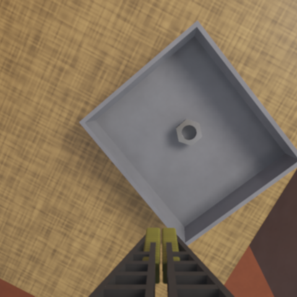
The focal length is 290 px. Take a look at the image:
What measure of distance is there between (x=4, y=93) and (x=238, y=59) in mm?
335

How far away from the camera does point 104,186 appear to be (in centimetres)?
44.0

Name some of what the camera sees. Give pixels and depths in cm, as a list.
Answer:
- bin (205, 167): 41.7 cm
- nut (192, 139): 39.5 cm

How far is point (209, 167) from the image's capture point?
0.42m

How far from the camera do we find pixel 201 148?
413 mm

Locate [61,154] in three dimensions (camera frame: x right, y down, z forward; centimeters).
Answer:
(-12.9, 0.9, 43.8)

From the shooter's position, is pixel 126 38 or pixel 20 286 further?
pixel 20 286

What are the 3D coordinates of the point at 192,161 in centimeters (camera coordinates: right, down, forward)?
(6.3, 1.8, 41.8)

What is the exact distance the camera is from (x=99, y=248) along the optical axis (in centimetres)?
45.7

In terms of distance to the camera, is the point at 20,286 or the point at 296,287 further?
the point at 296,287

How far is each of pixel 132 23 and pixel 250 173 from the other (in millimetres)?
264

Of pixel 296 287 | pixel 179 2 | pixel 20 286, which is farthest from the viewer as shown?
pixel 296 287

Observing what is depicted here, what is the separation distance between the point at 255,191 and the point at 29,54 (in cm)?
36.1

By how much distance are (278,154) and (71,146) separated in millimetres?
296

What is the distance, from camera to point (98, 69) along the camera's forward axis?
1.356 feet

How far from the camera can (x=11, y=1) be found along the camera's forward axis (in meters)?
0.41

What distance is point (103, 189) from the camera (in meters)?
0.44

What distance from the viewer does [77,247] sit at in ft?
1.51
